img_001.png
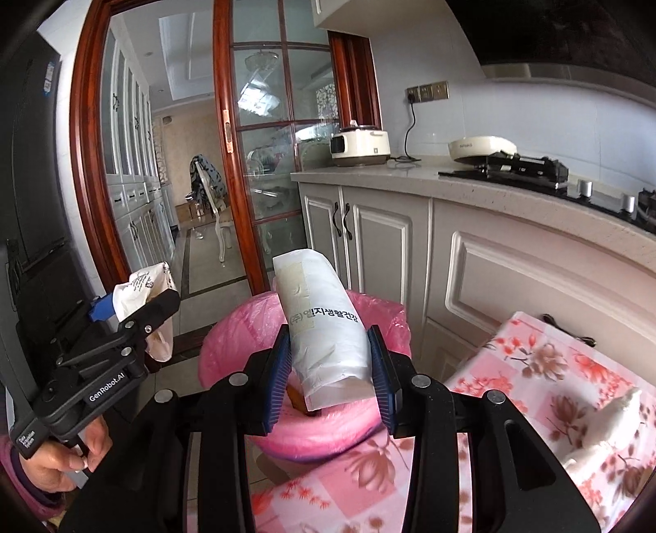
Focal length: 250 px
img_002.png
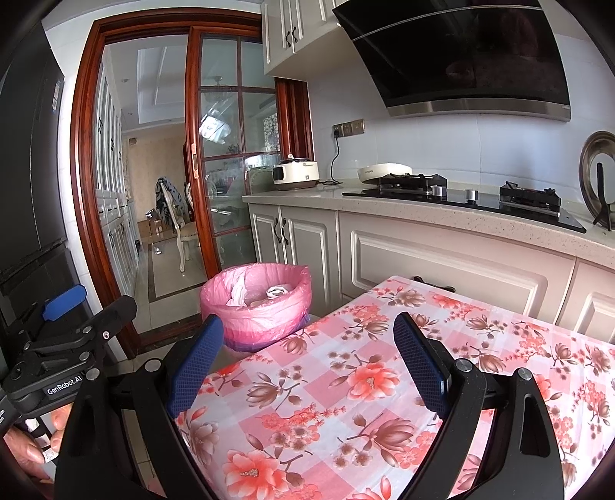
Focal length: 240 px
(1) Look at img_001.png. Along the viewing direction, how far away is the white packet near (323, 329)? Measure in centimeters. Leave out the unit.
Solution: 10.6
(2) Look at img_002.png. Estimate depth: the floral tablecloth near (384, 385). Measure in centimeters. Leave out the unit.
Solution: 30.3
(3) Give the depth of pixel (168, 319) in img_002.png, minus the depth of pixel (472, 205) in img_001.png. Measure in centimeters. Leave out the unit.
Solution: 114.2
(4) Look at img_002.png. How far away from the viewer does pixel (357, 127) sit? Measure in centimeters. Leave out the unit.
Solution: 127.0
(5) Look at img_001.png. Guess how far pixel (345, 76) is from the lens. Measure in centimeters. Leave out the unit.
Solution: 114.6
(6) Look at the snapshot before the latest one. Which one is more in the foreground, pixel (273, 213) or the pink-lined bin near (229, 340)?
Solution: pink-lined bin near (229, 340)
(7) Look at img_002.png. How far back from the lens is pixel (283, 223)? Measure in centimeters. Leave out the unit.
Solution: 112.2
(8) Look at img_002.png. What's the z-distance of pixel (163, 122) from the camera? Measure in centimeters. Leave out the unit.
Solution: 369.1
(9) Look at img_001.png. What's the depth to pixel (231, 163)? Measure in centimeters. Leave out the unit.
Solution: 106.1
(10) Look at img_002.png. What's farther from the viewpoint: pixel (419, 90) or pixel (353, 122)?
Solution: pixel (353, 122)
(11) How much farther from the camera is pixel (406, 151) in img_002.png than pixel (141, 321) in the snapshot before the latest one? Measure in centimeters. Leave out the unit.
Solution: 95.8
